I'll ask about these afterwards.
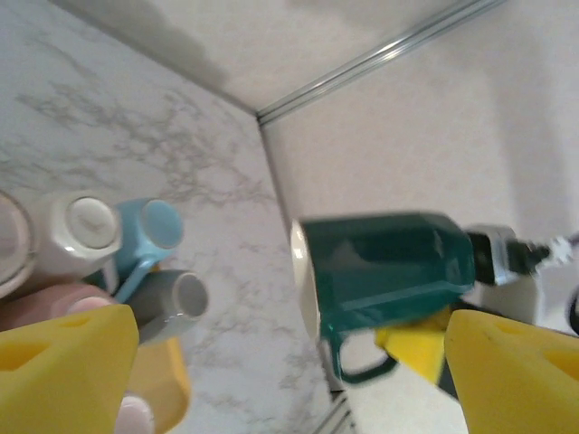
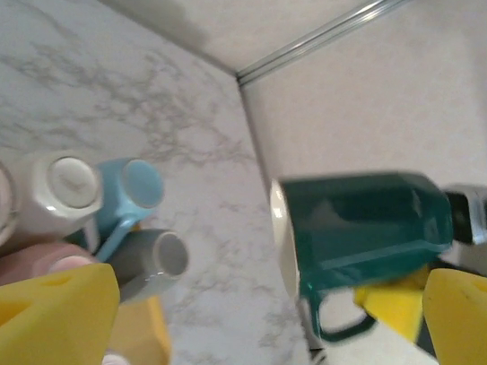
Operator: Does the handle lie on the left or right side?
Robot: right
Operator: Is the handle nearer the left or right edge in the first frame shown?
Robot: right
